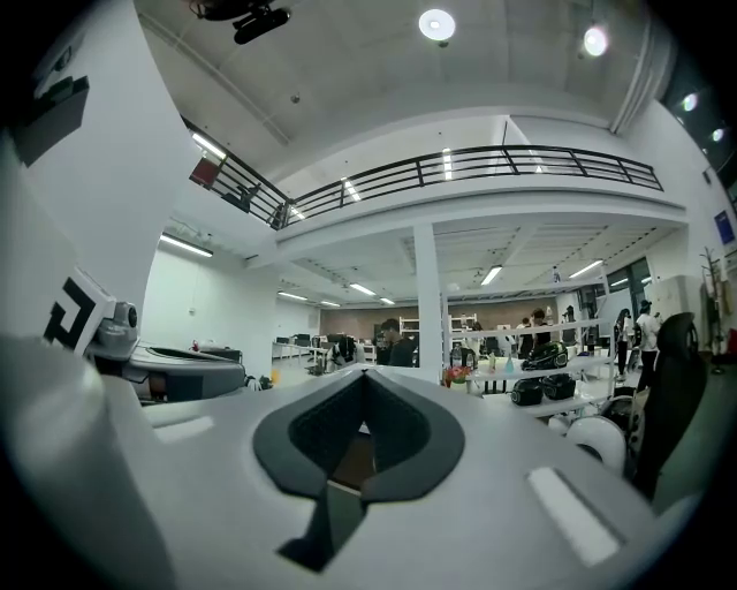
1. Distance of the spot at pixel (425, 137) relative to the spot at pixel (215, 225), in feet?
approximately 16.5 feet
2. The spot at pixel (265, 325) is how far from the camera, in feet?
approximately 12.2 feet
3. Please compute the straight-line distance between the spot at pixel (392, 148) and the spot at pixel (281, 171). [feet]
approximately 9.8 feet
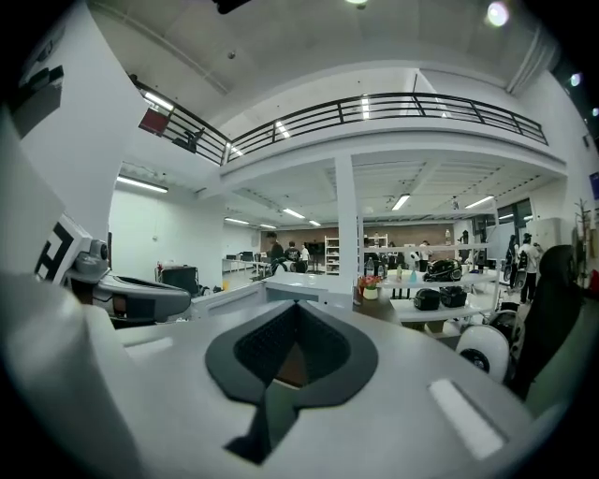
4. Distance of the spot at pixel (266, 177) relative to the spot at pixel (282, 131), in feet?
approximately 3.2 feet
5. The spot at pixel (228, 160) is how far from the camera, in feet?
approximately 9.3 feet
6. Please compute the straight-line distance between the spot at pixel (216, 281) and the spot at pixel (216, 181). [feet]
approximately 9.1 feet
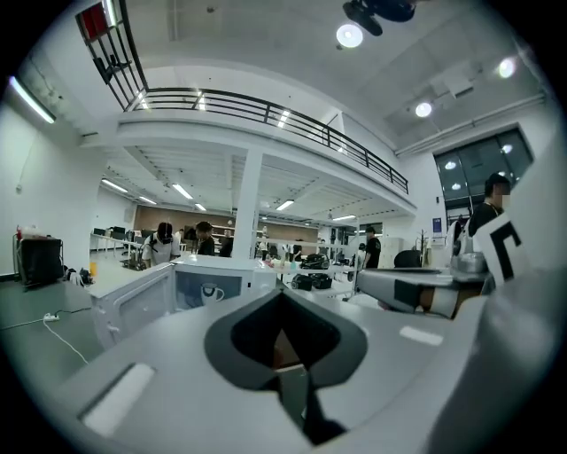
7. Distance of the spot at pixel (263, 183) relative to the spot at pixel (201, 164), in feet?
approximately 4.9 feet
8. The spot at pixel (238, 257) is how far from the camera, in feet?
approximately 4.9 feet
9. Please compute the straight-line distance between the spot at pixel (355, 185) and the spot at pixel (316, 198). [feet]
approximately 5.5 feet
